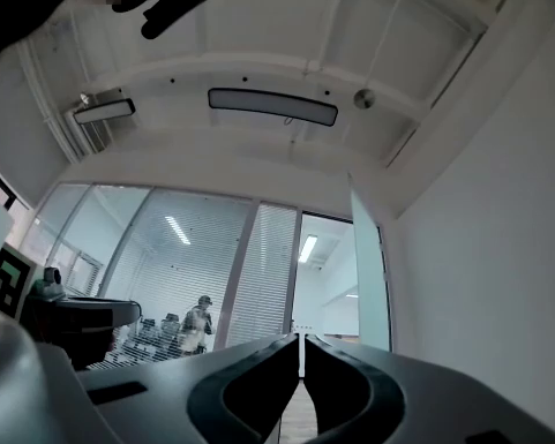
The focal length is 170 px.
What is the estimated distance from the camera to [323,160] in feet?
7.382

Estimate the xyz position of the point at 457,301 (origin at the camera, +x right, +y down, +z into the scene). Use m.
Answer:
(1.265, 0.532, 0.758)

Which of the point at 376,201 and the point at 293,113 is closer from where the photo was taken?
the point at 293,113

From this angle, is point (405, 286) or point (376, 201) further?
point (376, 201)

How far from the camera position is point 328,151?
94.57 inches

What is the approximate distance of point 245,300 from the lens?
3.949ft

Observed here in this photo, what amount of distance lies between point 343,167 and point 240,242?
166.9 centimetres

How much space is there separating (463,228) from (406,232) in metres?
0.675

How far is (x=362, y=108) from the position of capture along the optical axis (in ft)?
4.203

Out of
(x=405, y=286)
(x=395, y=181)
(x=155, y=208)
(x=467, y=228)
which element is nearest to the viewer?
(x=467, y=228)

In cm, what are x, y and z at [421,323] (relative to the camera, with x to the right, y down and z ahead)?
(119.8, 83.4, 100.3)

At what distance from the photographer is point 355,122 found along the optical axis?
6.973 ft

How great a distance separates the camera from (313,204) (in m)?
1.767

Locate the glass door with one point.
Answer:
[368,280]

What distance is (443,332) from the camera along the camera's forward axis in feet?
2.530

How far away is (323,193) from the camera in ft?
6.184

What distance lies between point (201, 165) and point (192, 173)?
0.159 meters

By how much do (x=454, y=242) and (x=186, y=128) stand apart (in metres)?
3.534
